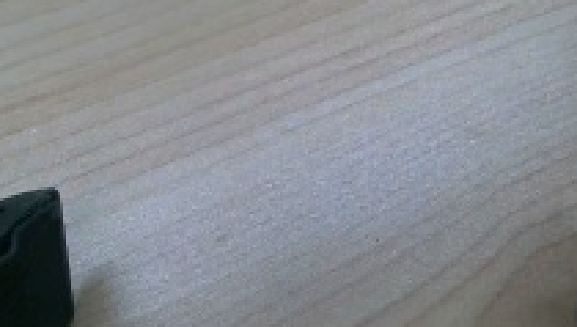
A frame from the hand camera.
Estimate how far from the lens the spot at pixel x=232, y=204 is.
11.0 centimetres.
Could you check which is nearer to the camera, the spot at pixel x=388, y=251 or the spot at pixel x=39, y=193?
The spot at pixel x=39, y=193.
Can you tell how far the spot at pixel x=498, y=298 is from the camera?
10.3 centimetres.
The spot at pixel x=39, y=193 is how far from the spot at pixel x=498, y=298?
7.7 centimetres.
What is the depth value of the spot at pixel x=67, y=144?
11.5 centimetres.
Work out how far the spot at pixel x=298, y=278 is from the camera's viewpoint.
10.4 centimetres.
